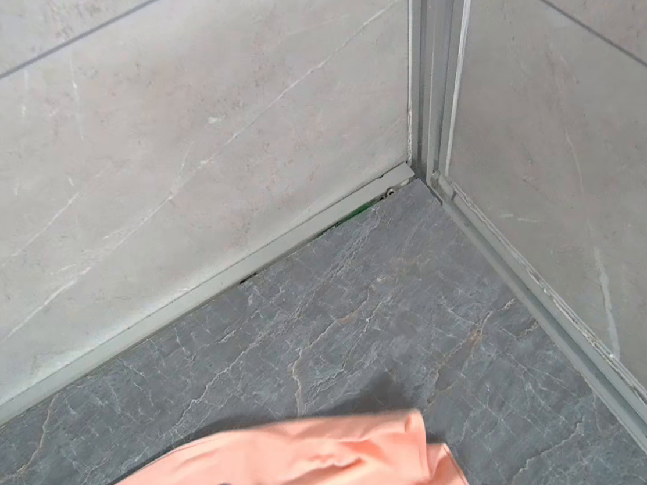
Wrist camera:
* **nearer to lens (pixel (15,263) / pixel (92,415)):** Pixel (15,263).
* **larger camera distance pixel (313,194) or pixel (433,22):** Pixel (313,194).
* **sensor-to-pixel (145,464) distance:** 34 cm.
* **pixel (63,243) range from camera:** 32 cm.
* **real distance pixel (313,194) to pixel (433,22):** 19 cm.
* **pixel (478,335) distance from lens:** 33 cm.
